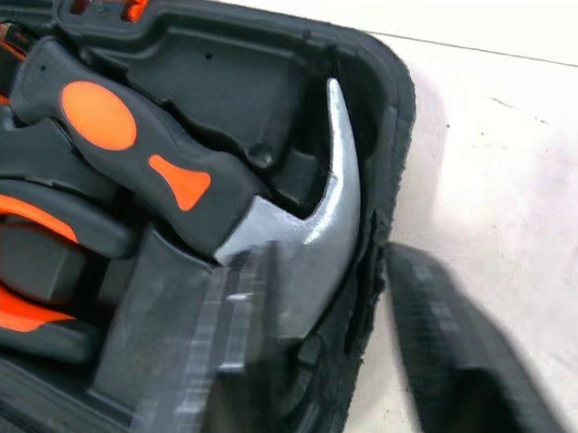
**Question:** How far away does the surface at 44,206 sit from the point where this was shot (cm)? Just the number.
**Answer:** 12.0

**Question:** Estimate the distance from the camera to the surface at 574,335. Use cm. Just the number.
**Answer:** 11.3

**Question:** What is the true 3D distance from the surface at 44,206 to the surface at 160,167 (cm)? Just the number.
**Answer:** 4.3

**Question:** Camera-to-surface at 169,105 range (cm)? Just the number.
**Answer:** 12.4

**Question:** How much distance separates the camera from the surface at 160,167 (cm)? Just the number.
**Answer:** 11.4

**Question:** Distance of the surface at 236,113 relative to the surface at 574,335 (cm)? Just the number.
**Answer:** 12.6

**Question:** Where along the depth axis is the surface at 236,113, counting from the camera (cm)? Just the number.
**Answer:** 11.8

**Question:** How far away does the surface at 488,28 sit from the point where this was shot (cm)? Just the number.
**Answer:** 13.3

